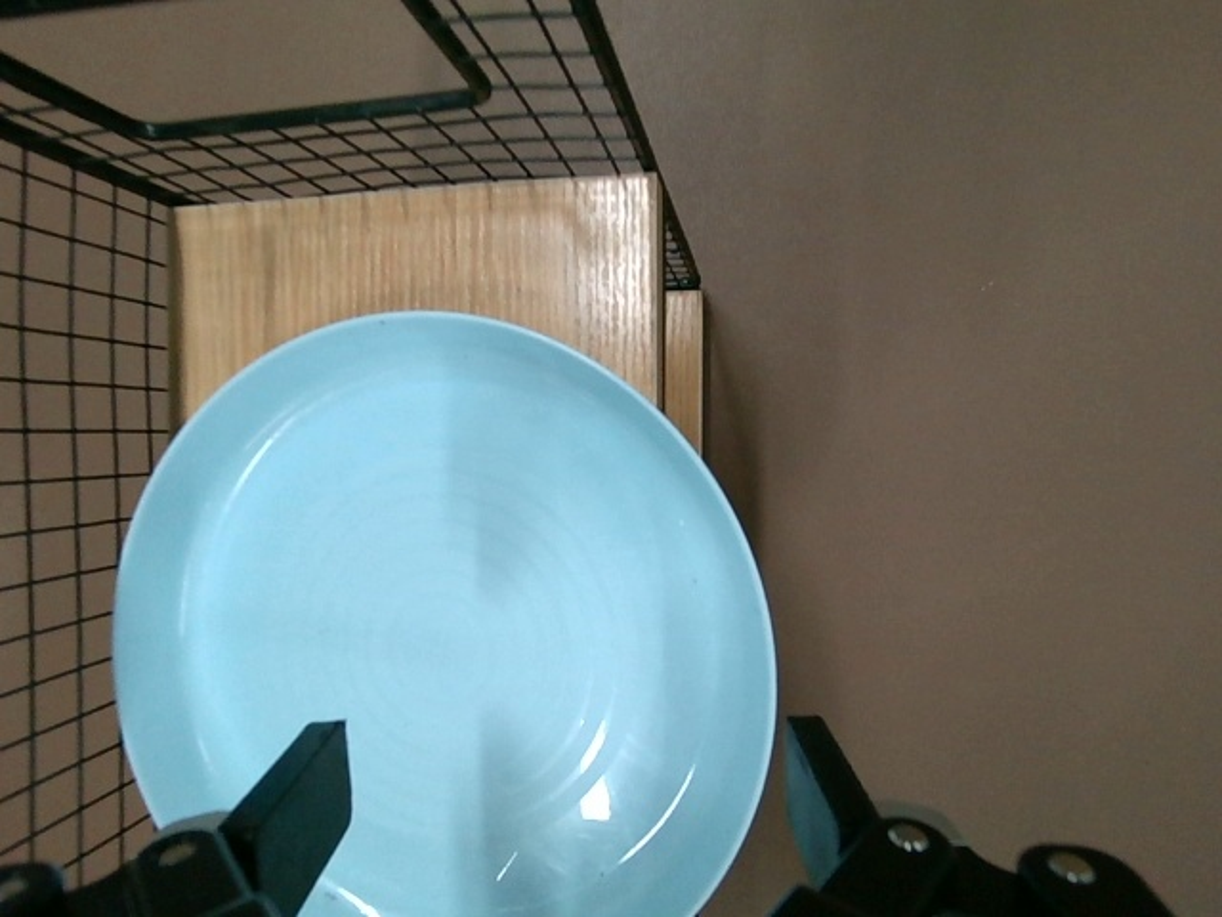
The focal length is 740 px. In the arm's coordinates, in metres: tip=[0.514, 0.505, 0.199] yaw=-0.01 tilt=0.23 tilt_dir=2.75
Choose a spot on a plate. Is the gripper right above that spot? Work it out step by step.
Plate: at (426, 533)
Spot straight below the gripper: (588, 700)
Offset right in the image ≈ -0.040 m
Offset up in the image ≈ 0.042 m
Image right, in the arm's axes = (cos(yaw), sin(yaw)) = (cos(-0.01), sin(-0.01)) = (1.000, -0.010)
Image up, in the arm's axes = (-sin(yaw), cos(yaw)) = (0.010, 1.000)
Move = offset right × image right + offset up × image up = -0.040 × (1.000, -0.010) + 0.042 × (0.010, 1.000) = (-0.040, 0.042) m
Goal = tip + move = (0.514, 0.505) + (-0.040, 0.042) = (0.474, 0.547) m
Length of the move = √((-0.040)² + 0.042²) = 0.058 m
Lined up (within 0.02 m)? 0.058 ≥ 0.02, so no
